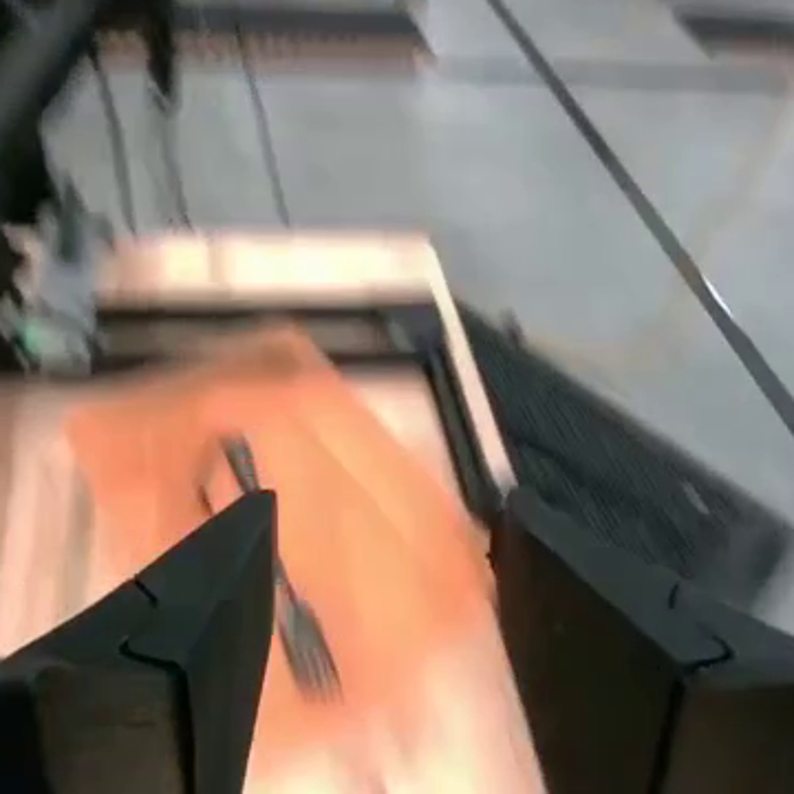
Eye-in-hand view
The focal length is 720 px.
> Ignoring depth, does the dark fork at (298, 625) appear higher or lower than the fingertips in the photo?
lower
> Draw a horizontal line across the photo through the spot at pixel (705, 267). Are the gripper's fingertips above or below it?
below
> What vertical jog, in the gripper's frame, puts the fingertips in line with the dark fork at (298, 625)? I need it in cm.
24.8cm down
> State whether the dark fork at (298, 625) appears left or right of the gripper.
left
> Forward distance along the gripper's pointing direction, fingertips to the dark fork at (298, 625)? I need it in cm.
around 29.1cm
